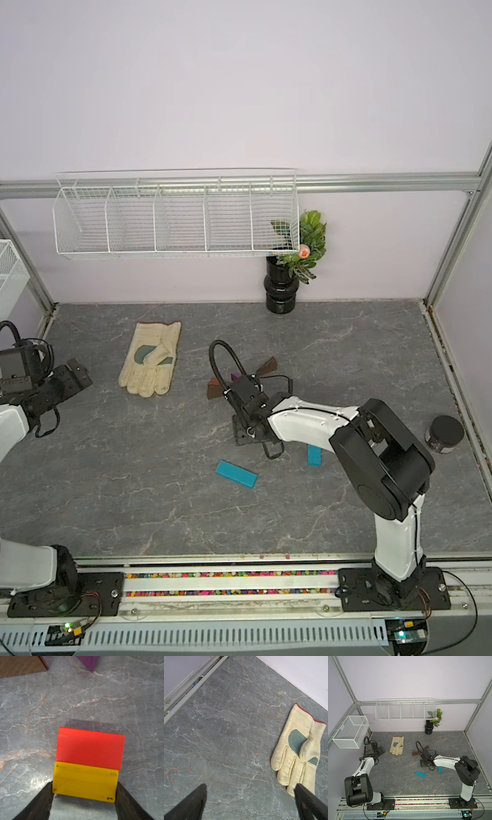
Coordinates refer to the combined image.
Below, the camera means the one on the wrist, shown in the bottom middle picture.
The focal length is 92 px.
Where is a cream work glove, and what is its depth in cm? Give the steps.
Location: (299, 747)
Edges: (289, 793), (304, 710)
Size in pixels = √((304 − 289)² + (793 − 710)²) = 84 px
Real size ≈ 24.7 cm
Depth = focal length × real size ÷ size in pixels = 92 × 24.7 ÷ 84 = 27.1 cm
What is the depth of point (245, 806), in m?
0.196
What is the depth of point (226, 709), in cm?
24.3
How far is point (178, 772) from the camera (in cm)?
17.8
